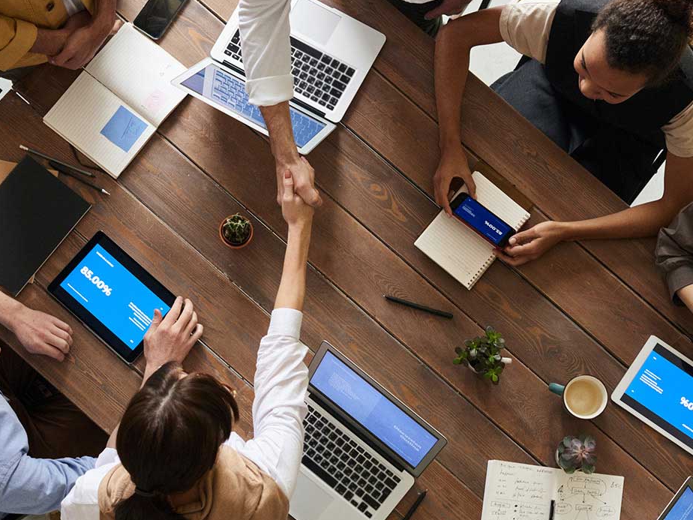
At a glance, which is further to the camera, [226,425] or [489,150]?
[489,150]

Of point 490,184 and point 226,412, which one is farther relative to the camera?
point 490,184

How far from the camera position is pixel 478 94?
2233 millimetres

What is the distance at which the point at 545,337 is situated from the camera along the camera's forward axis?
209cm

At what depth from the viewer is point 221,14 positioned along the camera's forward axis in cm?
229

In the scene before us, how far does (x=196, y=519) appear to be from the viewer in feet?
5.29

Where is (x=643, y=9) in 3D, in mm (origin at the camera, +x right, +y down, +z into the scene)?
(650, -549, 1849)

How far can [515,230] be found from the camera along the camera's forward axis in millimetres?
2131

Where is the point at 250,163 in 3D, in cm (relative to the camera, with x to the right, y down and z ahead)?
(-24, -24, 221)

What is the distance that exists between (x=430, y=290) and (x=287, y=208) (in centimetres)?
40

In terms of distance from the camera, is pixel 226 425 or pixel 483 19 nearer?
pixel 226 425

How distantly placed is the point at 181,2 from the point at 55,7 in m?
0.31

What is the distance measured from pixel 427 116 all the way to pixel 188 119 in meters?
0.60

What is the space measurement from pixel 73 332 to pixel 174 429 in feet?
2.49

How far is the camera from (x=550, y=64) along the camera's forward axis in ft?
7.34

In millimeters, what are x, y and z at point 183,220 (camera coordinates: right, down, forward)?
(-395, -97, 2191)

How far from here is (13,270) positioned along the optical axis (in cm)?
218

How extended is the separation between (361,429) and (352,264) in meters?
0.40

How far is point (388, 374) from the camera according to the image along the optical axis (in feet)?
6.83

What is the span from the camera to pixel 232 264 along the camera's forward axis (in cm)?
216

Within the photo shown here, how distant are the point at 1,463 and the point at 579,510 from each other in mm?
1340
